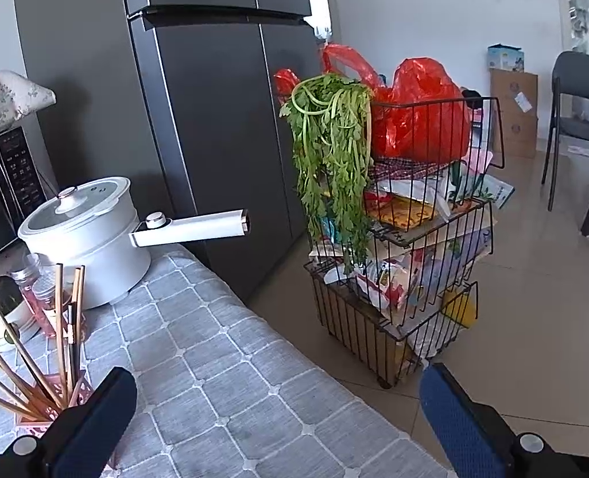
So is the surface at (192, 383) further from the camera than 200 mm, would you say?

yes

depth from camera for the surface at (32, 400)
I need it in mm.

Looks like 273 mm.

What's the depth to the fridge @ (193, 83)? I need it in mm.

691 mm or so.

